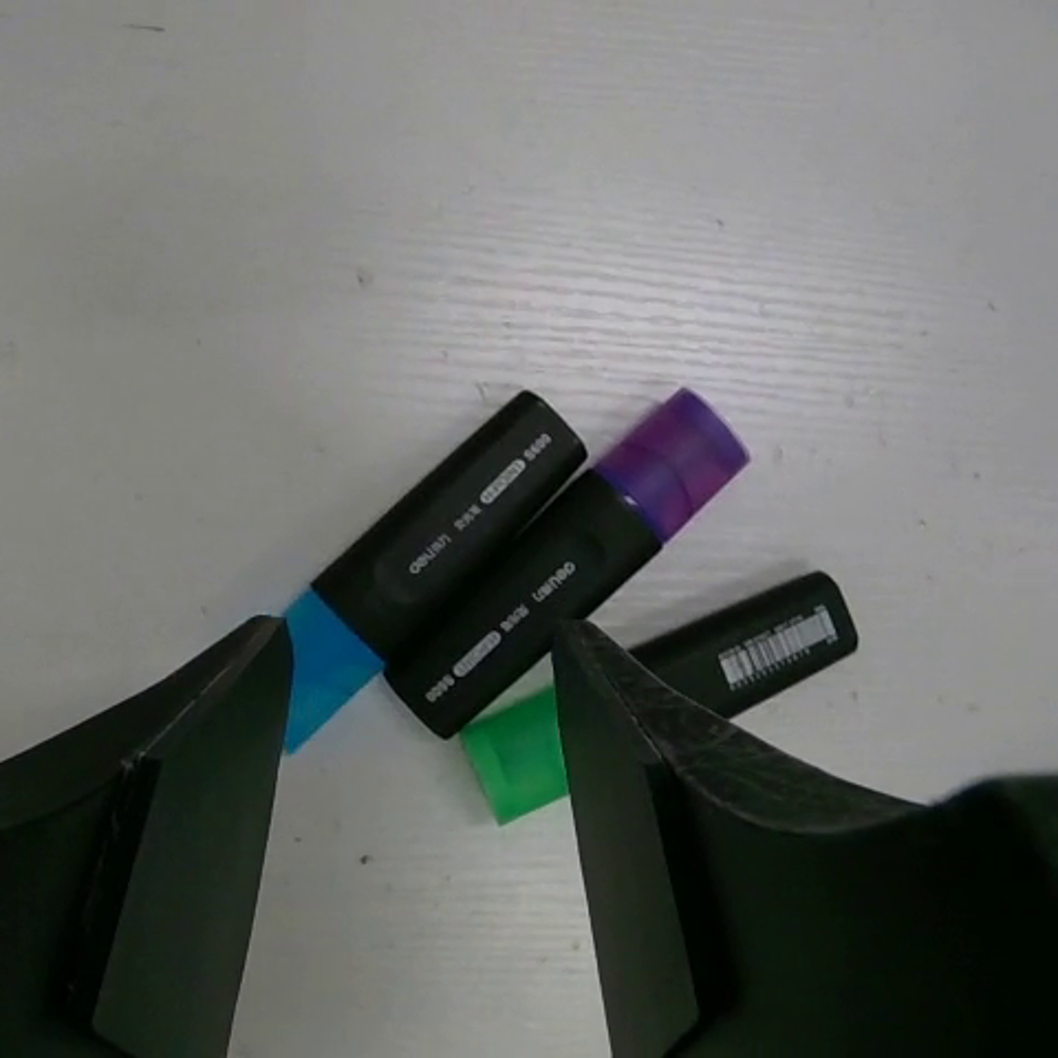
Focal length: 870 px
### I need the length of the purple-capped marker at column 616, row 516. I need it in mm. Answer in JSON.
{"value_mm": 104}

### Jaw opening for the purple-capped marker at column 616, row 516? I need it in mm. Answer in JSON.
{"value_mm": 26}

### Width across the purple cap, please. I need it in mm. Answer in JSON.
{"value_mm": 31}

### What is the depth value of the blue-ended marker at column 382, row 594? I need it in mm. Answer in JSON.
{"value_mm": 204}

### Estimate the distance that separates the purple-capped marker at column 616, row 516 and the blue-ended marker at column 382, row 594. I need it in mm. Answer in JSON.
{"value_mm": 59}

